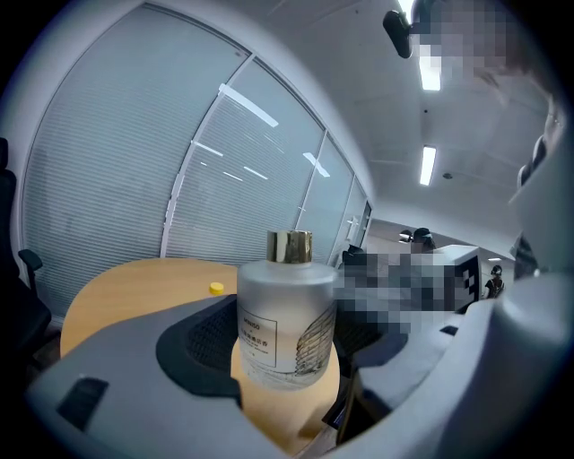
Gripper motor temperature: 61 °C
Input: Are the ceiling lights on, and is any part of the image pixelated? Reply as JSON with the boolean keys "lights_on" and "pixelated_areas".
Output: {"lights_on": true, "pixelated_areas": true}
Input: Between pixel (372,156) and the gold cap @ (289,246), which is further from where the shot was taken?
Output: pixel (372,156)
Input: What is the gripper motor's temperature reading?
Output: 61 °C
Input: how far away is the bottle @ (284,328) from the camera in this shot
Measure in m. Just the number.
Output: 0.06
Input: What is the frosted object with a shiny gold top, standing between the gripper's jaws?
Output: A frosted glass bottle
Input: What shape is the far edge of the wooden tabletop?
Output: The far edge of the tabletop is curved.
